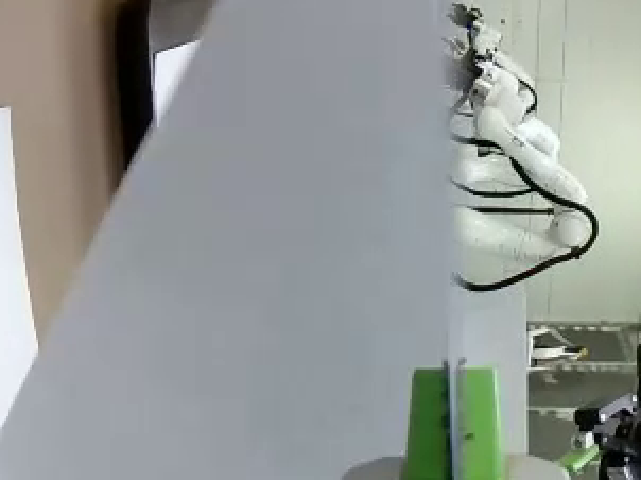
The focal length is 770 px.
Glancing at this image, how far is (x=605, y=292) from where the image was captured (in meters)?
5.282

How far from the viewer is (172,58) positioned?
0.498m

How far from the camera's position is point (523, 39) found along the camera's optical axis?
15.731ft

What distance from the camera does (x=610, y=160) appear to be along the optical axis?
4.968 metres

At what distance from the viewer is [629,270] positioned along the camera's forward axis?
519.1 cm

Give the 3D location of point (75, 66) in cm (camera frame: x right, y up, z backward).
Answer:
(-13.1, 8.8, -38.5)

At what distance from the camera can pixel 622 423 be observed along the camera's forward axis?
60.3cm

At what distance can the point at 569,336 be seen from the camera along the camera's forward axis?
530.3 centimetres

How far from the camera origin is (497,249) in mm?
2221

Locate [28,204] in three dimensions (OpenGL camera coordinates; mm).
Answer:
(-140, 15, -351)

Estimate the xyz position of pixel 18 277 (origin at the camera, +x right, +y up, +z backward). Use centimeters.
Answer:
(-14.3, -1.9, -34.4)

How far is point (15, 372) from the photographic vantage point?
0.342 metres
